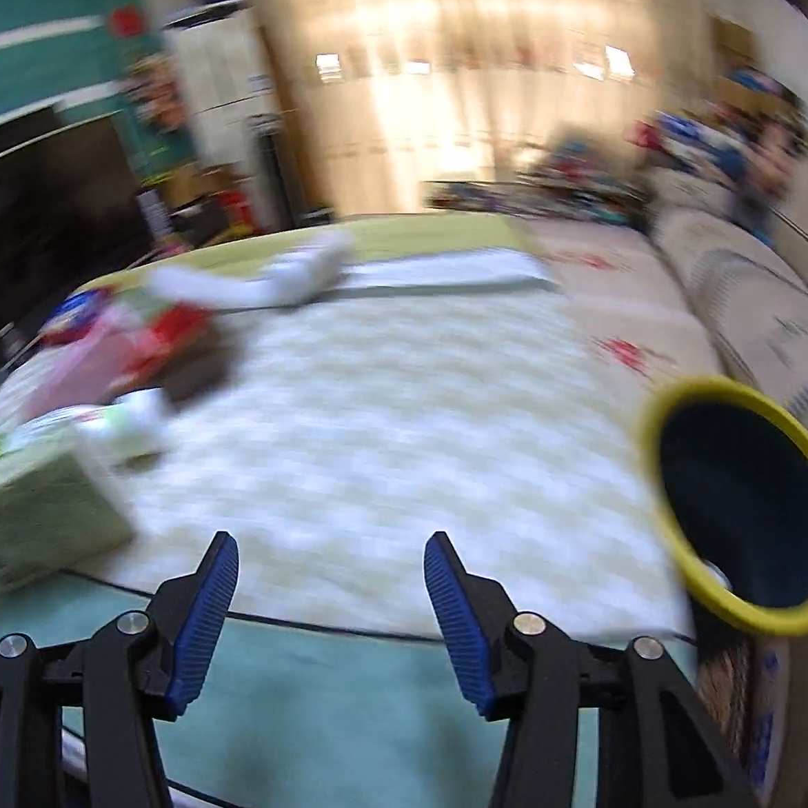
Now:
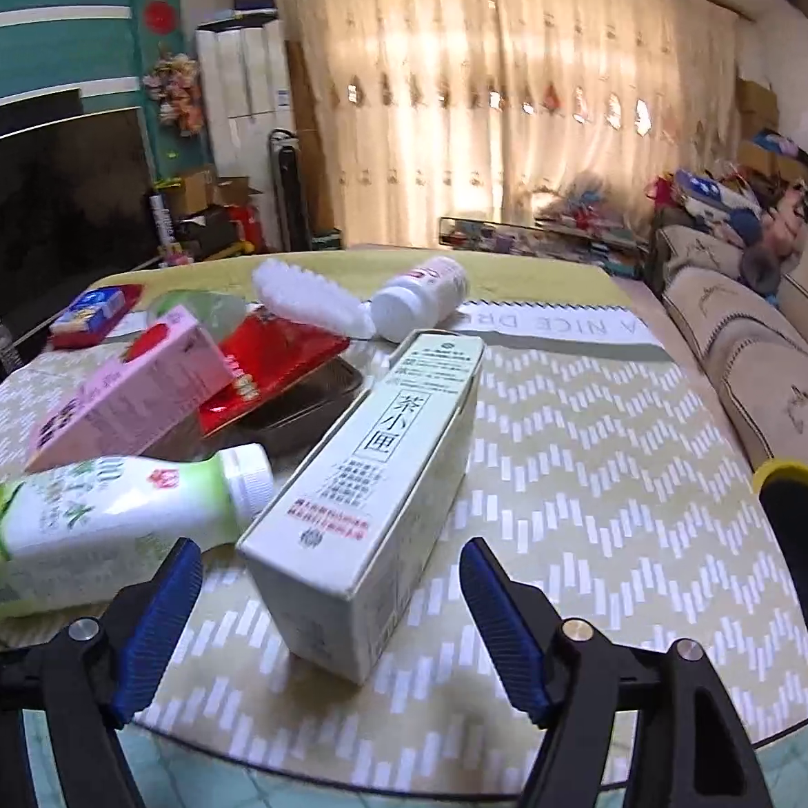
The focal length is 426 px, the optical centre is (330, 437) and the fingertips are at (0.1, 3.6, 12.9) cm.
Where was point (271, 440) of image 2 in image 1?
[173, 387]
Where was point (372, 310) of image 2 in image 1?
[259, 286]
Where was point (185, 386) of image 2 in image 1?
[112, 360]
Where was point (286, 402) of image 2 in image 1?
[184, 360]
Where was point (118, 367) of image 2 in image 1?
[75, 354]
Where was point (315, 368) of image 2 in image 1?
[196, 336]
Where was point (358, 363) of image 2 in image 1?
[248, 326]
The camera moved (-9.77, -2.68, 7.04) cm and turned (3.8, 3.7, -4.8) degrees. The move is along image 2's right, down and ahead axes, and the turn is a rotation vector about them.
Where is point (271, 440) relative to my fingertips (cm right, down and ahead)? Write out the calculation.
Same point in image 1: (173, 387)
Lens distortion: too large to triangulate
Depth by eye ≈ 21.0 cm
Right of the camera = (x - centre x) · depth / focal length = (271 - 330) · 21.0 / 426 = -2.9 cm
Down from the camera = (y - centre y) · depth / focal length = (440 - 437) · 21.0 / 426 = 0.1 cm
From the fingertips = (right, down, depth) - fingertips = (-2.9, 0.1, 21.0) - (0.1, 3.6, 12.9) = (-3.0, -3.5, 8.1) cm
Between the fingers? no
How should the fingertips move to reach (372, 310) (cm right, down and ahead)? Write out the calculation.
Same point in image 1: (259, 286)
Lens distortion: small
With the camera's turn undone = (259, 286) rotated by (-3.8, -3.7, 4.8) degrees = (244, 309)
Shift in x = 244 - 372 = -128 px
Pixels from centre = 244 - 330 = -86 px
Depth = (focal length · move right - pixels from centre · move ahead) / shift = (426 · (-9.77) - (-86) · 7.04) / (-128) = (-4162.02 - (-605.44)) / (-128) = -3556.58 / (-128) = 27.8 cm
Right of the camera ≈ 2.9 cm
Down from the camera ≈ -8.6 cm
From the fingertips = (right, down, depth) - fingertips = (2.9, -8.6, 27.8) - (0.1, 3.6, 12.9) = (2.8, -12.2, 14.9) cm
Between the fingers? no
